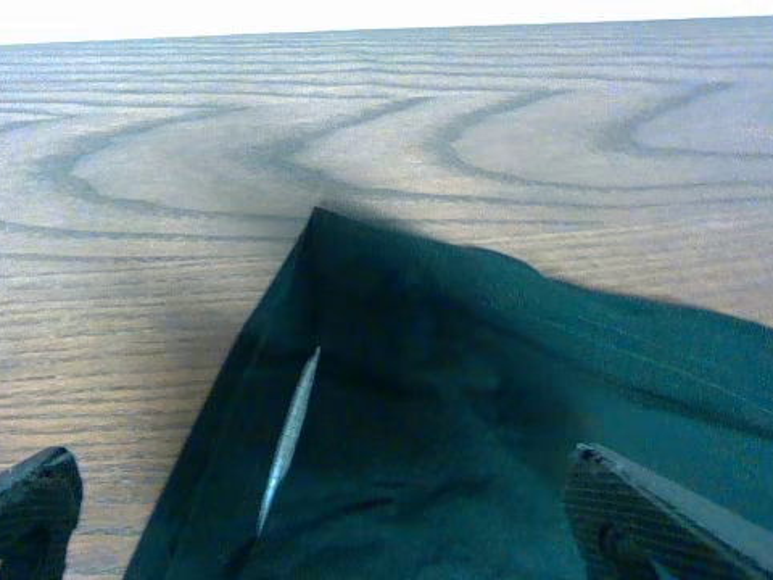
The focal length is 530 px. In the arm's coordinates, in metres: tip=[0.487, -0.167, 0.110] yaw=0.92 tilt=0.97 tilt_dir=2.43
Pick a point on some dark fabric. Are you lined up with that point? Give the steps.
Dark fabric: pixel (493, 364)
Spot straight below the gripper: (296, 531)
Offset right in the image ≈ 0.085 m
Offset up in the image ≈ 0.068 m
Image right, in the arm's axes = (cos(yaw), sin(yaw)) = (cos(0.92), sin(0.92)) = (0.606, 0.796)
Image up, in the arm's axes = (-sin(yaw), cos(yaw)) = (-0.796, 0.606)
Move = offset right × image right + offset up × image up = 0.085 × (0.606, 0.796) + 0.068 × (-0.796, 0.606) = (-0.003, 0.109) m
Target = tip + move = (0.487, -0.167) + (-0.003, 0.109) = (0.484, -0.058) m
Distance to move = √((-0.003)² + 0.109²) = 0.109 m
Lined up (within 0.02 m)? 0.109 ≥ 0.02, so no
